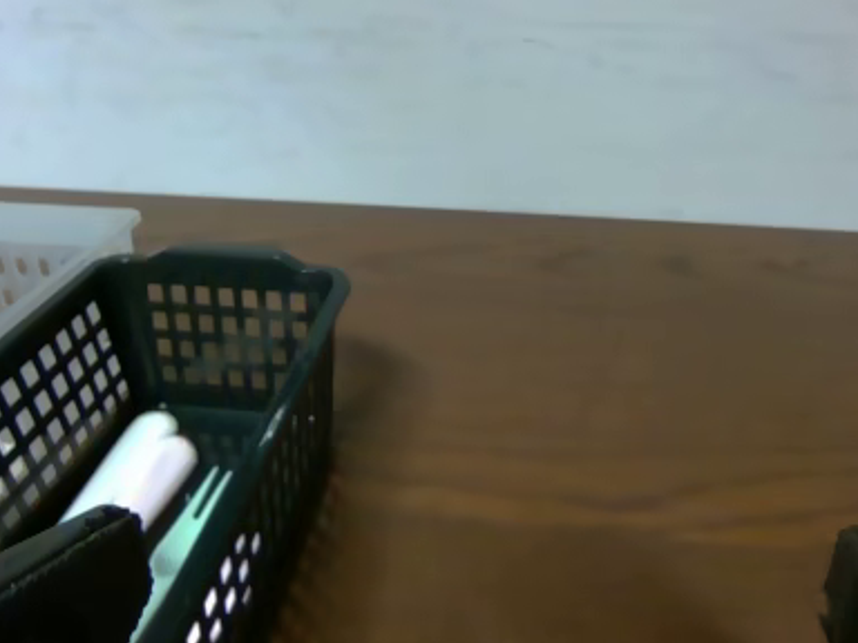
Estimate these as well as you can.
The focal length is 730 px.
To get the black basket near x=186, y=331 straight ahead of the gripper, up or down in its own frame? Down.
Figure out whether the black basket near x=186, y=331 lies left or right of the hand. Left.
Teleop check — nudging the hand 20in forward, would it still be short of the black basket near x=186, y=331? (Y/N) N.
